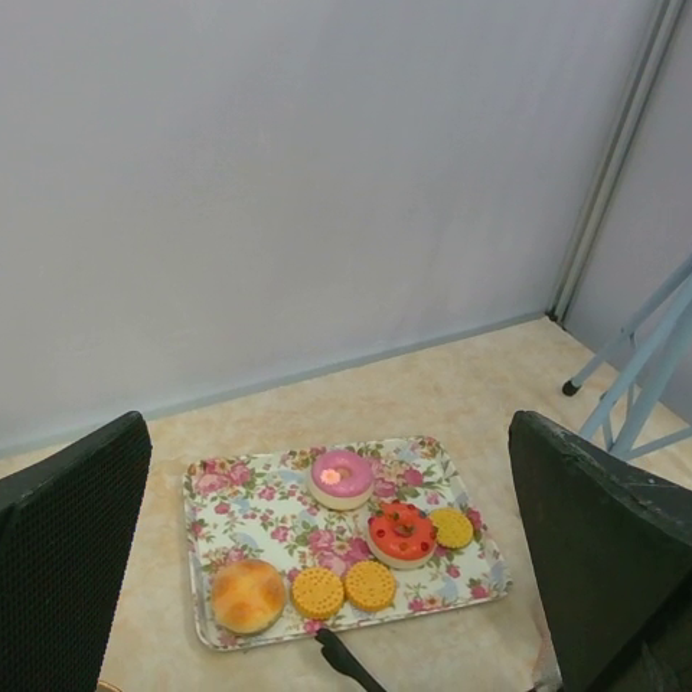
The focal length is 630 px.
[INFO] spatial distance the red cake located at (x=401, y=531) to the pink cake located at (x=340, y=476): 8.7 cm
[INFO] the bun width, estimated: 6.4 cm
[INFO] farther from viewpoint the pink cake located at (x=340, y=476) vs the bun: the pink cake
